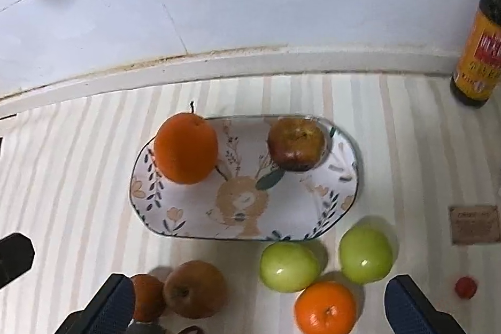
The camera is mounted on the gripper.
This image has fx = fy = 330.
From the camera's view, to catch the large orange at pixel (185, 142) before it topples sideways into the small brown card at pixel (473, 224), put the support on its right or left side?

Right.

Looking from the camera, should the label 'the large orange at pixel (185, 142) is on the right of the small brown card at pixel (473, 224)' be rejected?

Yes.

